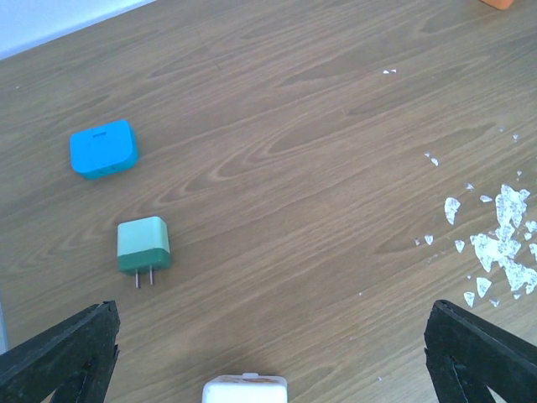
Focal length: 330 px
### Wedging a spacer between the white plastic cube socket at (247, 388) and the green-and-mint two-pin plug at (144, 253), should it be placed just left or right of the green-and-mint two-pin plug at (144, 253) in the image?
Right.

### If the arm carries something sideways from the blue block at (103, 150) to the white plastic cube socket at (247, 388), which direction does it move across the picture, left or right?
Right.

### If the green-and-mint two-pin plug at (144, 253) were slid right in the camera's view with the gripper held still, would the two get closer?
Yes.

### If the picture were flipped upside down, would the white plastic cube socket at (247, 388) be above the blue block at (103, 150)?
Yes.

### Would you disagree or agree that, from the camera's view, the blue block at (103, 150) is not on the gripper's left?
Disagree.

